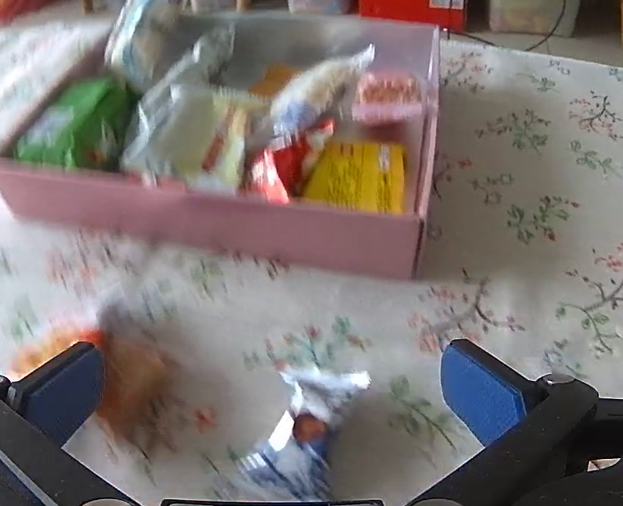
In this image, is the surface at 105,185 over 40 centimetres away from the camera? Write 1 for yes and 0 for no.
0

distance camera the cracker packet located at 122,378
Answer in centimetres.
about 22.8 centimetres

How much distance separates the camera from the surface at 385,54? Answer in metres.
about 0.392 metres

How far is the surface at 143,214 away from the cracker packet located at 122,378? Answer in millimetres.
about 96 millimetres

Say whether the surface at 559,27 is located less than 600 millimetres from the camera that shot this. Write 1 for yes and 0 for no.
0

